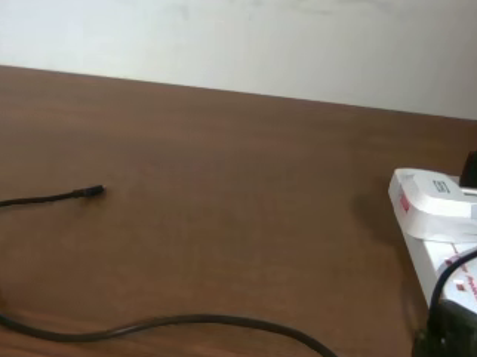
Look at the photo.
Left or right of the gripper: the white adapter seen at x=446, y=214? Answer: right
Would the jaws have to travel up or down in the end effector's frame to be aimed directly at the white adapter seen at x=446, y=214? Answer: down
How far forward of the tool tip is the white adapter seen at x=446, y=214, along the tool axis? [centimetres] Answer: 21.5 centimetres
